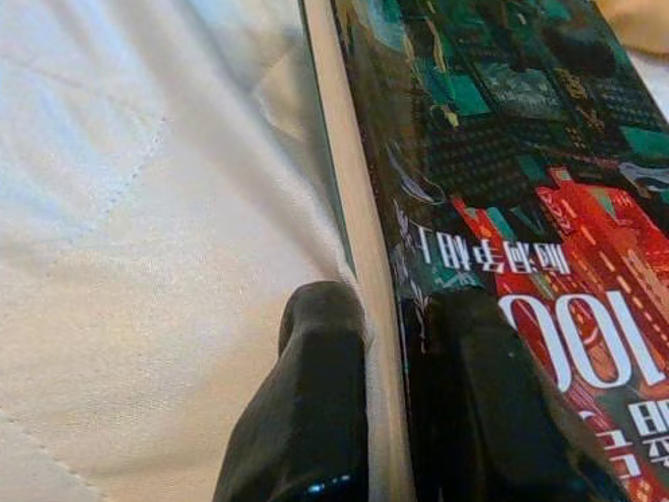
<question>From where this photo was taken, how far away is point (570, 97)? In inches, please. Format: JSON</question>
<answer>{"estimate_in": 6.5}</answer>
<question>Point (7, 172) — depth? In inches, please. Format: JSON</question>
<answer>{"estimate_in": 4.9}</answer>
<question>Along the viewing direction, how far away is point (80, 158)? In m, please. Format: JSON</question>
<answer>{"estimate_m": 0.129}</answer>
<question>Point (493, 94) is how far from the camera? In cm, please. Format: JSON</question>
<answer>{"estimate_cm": 15.3}</answer>
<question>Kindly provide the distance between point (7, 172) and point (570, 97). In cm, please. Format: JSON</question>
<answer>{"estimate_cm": 15.4}</answer>
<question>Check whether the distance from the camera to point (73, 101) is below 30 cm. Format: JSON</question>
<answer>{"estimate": true}</answer>
